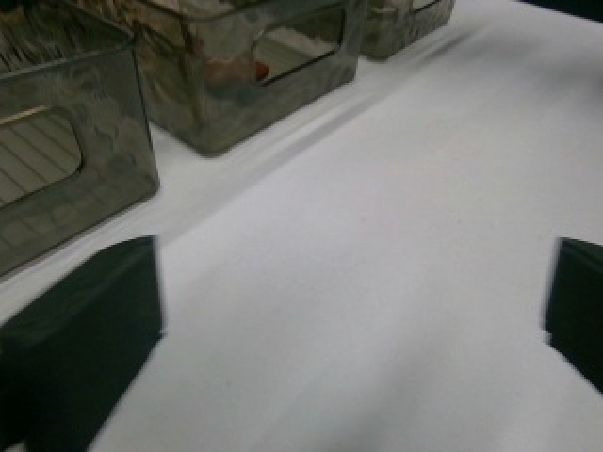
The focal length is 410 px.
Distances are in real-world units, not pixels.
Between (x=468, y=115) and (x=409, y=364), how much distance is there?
0.671ft

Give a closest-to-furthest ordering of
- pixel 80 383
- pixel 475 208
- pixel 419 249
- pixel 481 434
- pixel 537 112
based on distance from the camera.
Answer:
pixel 80 383
pixel 481 434
pixel 419 249
pixel 475 208
pixel 537 112

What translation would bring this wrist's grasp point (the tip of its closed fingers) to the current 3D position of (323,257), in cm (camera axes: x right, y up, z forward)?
(-0.4, -0.8, 7.7)

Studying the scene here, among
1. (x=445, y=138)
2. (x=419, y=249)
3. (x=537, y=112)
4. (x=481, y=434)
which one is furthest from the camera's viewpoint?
(x=537, y=112)

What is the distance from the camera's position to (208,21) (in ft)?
0.593

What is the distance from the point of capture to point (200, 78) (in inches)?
7.81

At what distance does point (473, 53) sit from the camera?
366 millimetres

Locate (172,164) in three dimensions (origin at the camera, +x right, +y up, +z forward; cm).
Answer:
(-7.1, 3.4, 22.7)

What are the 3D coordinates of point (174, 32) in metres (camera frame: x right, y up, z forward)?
(-0.058, 0.089, 0.188)

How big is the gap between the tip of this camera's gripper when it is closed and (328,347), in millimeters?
61

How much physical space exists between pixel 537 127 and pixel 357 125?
0.133 m

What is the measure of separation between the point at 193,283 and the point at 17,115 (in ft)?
0.285

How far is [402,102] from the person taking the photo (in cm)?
29.5

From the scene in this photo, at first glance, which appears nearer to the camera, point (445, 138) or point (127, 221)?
point (127, 221)

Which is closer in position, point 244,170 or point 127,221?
point 127,221

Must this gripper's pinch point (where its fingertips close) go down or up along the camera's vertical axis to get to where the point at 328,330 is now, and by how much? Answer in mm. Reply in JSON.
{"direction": "down", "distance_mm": 35}

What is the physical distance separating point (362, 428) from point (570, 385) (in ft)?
0.275

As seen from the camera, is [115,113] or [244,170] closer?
[115,113]

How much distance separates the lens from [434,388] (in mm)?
148

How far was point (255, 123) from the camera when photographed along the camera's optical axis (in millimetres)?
244

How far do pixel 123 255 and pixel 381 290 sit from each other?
123 millimetres

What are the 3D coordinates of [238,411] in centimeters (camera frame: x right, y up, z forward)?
(-2.1, -6.3, 13.9)

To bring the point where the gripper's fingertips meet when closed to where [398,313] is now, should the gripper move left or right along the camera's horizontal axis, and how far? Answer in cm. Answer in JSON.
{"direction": "right", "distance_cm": 2.6}

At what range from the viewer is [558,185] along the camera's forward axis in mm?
239

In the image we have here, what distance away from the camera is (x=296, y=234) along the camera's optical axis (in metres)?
0.198

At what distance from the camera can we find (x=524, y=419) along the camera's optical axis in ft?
0.467
